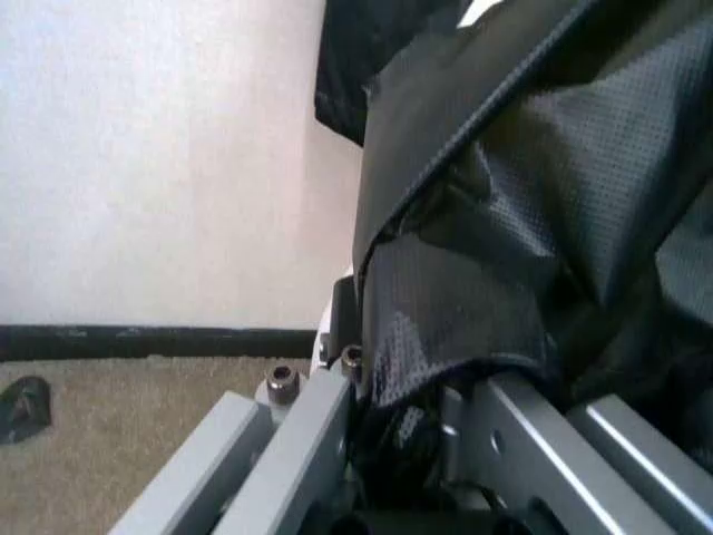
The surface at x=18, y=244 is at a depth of 37.2 centimeters.
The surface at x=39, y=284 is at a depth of 41.0 centimeters.
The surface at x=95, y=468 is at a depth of 43.3 centimeters.
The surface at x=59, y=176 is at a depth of 33.5 centimeters.
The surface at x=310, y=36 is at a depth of 29.6 centimeters.
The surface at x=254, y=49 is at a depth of 29.5 centimeters.
